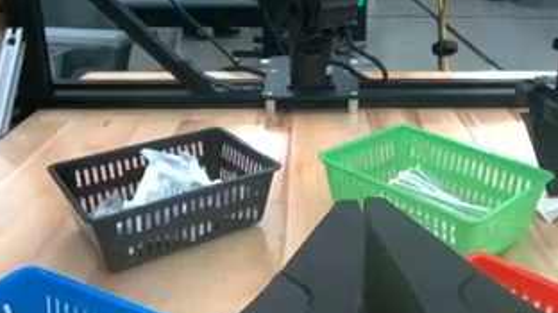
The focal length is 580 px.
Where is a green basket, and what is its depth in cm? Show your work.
Pixel: (487, 179)
Opposite edges: (325, 152), (530, 221)
Span in pixels = √((530 - 325)² + (221 - 152)²) = 216 px
Actual span ≈ 17.0 cm
Distance from the camera = focal length × actual span / span in pixels = 580 × 17.0 / 216 = 45.6 cm
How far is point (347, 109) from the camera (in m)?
0.768
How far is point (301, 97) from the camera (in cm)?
75.0
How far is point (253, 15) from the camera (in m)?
1.285
